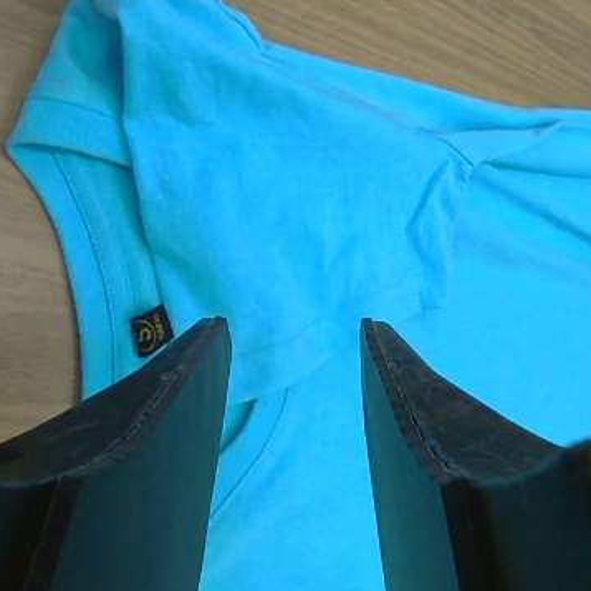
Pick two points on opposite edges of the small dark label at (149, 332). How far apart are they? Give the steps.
True span ≈ 1.5 cm
Edge pixels: (134, 340), (170, 322)
Apparent span = √((170 - 134)² + (340 - 322)²) = 40 px
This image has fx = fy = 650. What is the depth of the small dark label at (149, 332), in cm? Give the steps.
Depth = focal length · true span / apparent span = 650 · 1.5 / 40 = 24.4 cm
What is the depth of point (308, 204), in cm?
30.4
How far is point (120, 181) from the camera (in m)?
0.259
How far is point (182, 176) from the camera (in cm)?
27.0
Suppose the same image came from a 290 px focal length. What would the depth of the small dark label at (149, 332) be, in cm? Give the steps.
Depth = focal length · true span / apparent span = 290 · 1.5 / 40 = 10.9 cm
